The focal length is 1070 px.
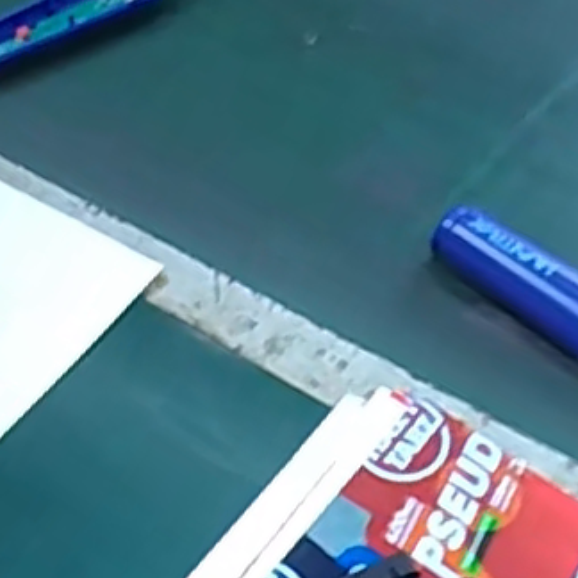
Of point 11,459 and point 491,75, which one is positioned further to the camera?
point 491,75

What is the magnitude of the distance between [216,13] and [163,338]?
270 millimetres

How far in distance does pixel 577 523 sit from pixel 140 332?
21.2 cm

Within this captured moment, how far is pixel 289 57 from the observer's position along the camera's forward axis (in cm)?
66.9

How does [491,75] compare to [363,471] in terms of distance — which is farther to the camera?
[491,75]

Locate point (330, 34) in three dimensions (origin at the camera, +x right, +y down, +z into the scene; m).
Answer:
(0.025, -0.158, 0.688)

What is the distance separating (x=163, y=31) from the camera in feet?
2.223

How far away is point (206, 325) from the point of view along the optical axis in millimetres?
516

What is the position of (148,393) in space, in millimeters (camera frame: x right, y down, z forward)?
(-63, 47, 481)

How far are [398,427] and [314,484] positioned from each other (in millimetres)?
44

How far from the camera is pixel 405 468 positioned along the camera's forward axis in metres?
0.448

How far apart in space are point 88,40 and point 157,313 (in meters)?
0.230

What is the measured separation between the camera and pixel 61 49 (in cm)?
66.0

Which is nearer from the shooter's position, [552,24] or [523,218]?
[523,218]

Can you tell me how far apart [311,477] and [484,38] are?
13.61 inches

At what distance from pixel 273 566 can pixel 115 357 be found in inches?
5.18

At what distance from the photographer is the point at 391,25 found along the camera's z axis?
0.694 meters

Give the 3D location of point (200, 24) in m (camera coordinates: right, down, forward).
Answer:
(-0.056, -0.165, 0.683)

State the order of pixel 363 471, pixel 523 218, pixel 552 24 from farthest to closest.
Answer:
1. pixel 552 24
2. pixel 523 218
3. pixel 363 471

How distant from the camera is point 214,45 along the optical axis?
67.0cm

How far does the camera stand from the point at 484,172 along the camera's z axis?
0.600 m

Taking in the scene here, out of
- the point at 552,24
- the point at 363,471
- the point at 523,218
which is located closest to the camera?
the point at 363,471

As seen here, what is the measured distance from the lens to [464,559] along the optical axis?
42.5cm
